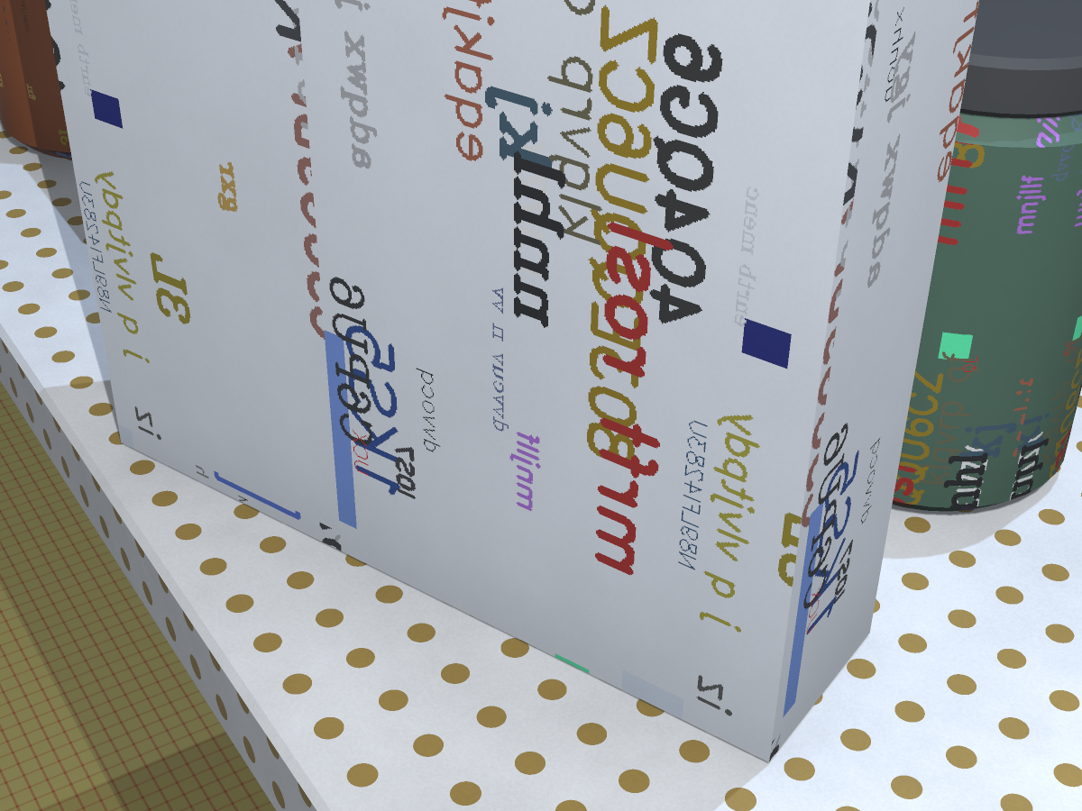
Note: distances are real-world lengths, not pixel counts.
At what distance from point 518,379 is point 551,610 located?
6.4 cm

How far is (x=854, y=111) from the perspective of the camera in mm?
275

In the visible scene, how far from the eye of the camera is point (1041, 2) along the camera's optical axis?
15.72 inches

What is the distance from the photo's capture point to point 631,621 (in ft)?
1.221

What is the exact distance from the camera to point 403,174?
0.347 m

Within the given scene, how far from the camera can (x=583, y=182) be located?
31.8cm

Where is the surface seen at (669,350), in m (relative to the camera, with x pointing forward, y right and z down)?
(0.326, 0.026, -0.011)

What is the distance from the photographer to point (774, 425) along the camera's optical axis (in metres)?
0.319

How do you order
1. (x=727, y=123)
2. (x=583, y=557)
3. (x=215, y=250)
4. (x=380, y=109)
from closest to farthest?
(x=727, y=123), (x=380, y=109), (x=583, y=557), (x=215, y=250)

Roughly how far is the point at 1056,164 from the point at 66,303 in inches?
12.68

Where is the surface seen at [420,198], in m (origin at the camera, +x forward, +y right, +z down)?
(0.347, -0.026, -0.045)

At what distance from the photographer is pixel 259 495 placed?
438 millimetres

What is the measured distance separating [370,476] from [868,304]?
0.477 feet

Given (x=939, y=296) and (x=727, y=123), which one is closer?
(x=727, y=123)

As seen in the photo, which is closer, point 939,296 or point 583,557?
point 583,557

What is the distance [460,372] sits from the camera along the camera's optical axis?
366 millimetres

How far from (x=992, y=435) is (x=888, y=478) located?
0.068 m

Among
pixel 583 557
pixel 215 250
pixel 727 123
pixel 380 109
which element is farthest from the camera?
pixel 215 250

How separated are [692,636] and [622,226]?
0.330 ft

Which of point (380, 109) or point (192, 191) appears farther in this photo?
point (192, 191)

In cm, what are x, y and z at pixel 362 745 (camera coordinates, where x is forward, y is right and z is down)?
(37.1, -4.2, 7.9)

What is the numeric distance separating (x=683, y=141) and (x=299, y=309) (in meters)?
0.128

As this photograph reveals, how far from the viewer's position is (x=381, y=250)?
1.188 ft
